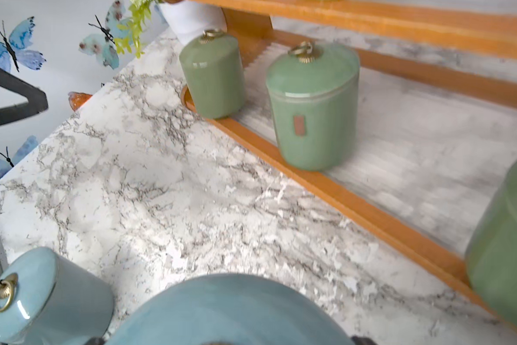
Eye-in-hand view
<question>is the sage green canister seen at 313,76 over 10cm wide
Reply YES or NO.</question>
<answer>NO.</answer>
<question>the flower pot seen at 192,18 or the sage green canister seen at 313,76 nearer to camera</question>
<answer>I'd say the sage green canister.</answer>
